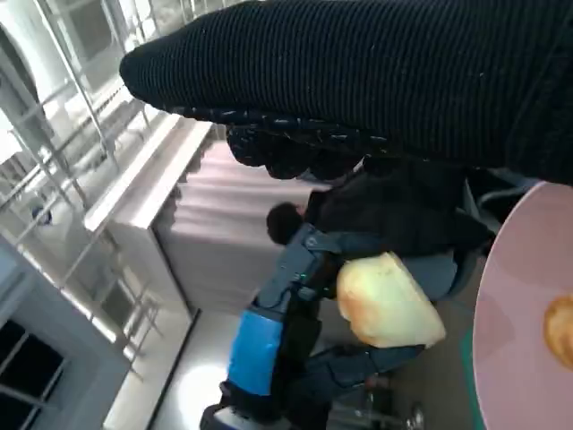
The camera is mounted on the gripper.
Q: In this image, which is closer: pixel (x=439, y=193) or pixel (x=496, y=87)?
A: Pixel (x=496, y=87)
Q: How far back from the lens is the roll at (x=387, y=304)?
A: About 17.8 centimetres
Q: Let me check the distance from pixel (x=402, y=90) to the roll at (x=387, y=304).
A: About 12.6 centimetres
